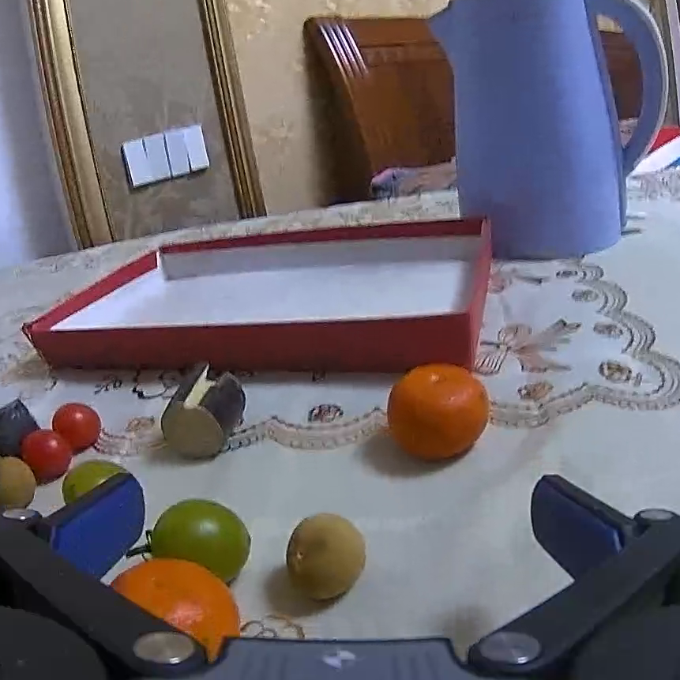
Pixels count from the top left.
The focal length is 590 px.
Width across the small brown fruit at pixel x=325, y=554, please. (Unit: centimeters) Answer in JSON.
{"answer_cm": 2.6}

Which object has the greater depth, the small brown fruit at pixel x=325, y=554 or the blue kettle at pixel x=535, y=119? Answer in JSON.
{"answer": "blue kettle"}

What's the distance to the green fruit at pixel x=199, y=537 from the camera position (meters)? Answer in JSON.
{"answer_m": 0.191}

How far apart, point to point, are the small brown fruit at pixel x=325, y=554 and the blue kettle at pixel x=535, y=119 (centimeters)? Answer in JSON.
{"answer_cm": 39.0}

